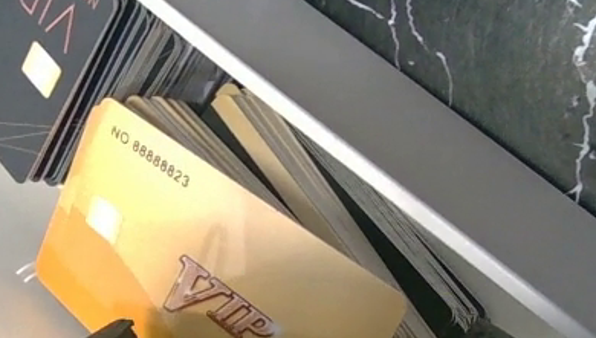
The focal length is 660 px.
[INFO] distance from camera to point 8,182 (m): 0.214
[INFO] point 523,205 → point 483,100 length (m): 0.045
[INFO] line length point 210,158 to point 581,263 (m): 0.080
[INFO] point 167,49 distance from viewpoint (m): 0.162
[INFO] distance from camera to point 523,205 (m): 0.138
